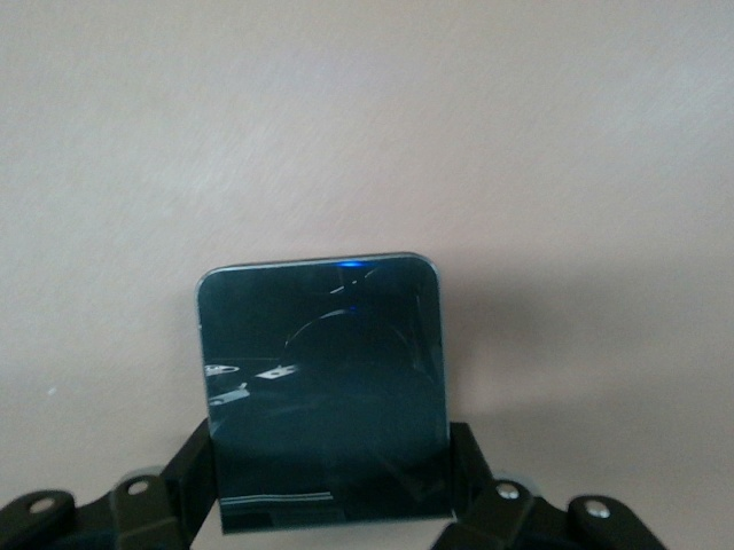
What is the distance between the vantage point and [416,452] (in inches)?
5.33

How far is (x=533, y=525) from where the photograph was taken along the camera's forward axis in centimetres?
10.1

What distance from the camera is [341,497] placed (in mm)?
136

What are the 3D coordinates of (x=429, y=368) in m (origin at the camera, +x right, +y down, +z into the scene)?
(0.018, 0.028, 0.135)

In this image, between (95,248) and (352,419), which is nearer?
(352,419)

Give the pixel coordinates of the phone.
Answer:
[322, 391]

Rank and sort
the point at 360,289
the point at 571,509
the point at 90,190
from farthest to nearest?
the point at 90,190 > the point at 360,289 > the point at 571,509

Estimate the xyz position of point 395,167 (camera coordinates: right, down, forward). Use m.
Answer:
(0.009, -0.038, 0.155)

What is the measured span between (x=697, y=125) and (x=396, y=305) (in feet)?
0.412

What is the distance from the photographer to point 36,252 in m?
0.157

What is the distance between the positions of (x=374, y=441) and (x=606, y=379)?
88 millimetres

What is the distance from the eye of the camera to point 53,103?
0.507 feet

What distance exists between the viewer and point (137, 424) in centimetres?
16.0

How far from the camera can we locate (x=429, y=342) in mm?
135

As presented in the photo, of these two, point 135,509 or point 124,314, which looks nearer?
point 135,509

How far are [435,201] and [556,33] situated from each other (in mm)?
72

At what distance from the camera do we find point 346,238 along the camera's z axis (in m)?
0.157
